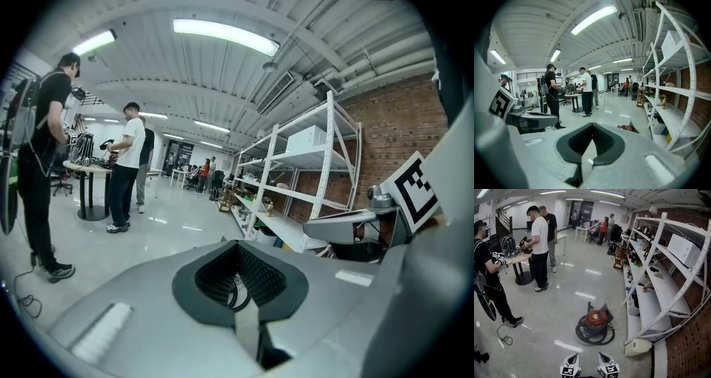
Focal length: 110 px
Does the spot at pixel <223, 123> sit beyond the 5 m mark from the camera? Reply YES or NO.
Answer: NO
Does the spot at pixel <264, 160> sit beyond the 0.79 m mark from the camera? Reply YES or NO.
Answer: YES
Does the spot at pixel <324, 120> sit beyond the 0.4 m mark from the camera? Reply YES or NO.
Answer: YES
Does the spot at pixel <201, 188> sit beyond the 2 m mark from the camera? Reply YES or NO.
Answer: YES
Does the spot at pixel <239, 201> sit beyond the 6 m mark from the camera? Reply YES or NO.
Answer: NO
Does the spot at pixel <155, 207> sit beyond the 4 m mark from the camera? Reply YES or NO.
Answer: NO
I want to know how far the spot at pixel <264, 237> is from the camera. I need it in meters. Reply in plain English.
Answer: Somewhere near 1.25 m.
